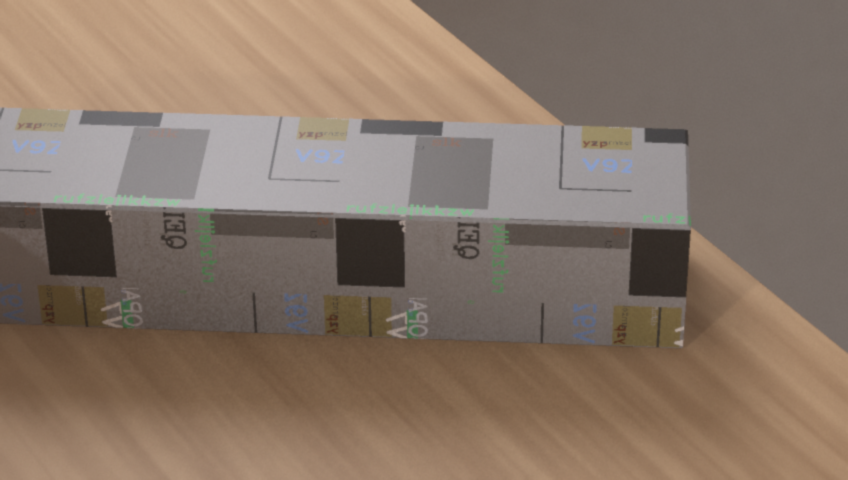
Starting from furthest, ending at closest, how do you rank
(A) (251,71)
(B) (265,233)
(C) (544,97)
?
(C) (544,97) → (A) (251,71) → (B) (265,233)

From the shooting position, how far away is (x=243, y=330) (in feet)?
1.999

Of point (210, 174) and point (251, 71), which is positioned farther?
point (251, 71)

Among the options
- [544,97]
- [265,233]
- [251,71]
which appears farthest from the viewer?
[544,97]

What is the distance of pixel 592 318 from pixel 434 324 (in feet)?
0.122

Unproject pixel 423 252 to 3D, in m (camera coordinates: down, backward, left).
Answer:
(0.003, -0.592, 0.000)

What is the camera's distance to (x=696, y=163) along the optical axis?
209.1 centimetres

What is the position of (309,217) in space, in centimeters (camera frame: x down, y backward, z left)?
(-0.5, -58.8, 2.6)

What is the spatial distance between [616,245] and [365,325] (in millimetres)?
64

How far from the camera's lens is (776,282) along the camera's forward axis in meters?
1.965

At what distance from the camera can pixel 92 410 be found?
0.589m

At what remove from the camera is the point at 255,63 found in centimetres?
70.4

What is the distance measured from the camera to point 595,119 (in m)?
2.142

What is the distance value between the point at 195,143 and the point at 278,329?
48 mm

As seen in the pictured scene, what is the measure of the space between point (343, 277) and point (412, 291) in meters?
0.016

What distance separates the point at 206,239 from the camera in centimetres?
59.4

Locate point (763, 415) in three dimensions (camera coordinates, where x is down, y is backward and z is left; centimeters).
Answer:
(4.0, -58.6, -7.7)

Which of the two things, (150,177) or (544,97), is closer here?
(150,177)

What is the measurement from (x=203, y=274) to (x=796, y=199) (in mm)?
1492

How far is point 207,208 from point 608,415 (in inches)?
4.06

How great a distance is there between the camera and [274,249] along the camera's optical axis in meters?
0.594

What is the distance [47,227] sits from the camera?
0.595 metres

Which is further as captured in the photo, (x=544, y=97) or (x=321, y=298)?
(x=544, y=97)
